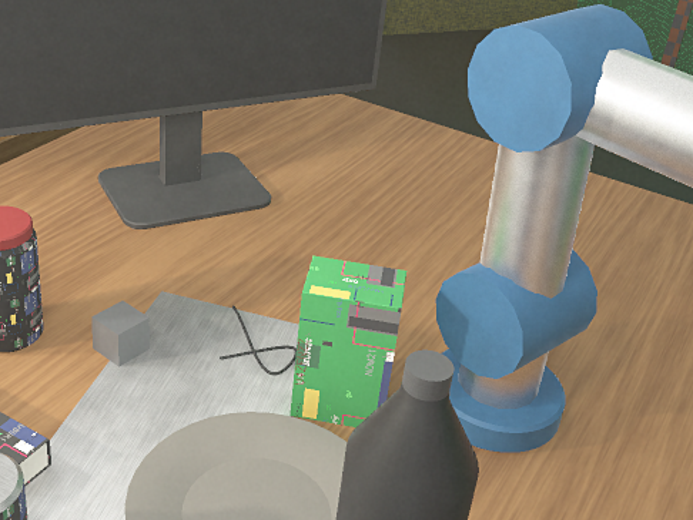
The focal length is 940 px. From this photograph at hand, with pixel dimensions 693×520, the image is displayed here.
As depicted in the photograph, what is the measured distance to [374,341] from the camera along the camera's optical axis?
36.34 inches

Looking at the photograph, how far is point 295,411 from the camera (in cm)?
98.4

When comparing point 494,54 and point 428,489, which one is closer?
point 428,489

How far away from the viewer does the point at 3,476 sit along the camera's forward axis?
2.410 feet

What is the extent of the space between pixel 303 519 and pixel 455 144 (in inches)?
33.92

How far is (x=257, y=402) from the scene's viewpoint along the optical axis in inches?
39.41

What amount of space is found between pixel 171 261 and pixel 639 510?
2.037 ft

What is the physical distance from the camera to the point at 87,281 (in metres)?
1.149

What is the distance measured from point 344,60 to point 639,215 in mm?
501

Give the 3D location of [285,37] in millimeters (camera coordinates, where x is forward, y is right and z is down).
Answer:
(1302, -84, -311)

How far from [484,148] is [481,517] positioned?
2.648 ft

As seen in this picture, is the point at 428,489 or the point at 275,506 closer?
the point at 428,489

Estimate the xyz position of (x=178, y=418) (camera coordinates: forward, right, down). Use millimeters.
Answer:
(968, -172, 162)

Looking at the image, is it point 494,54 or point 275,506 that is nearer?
point 494,54

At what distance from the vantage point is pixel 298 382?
963mm

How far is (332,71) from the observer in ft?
4.500

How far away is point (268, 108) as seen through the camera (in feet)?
5.349
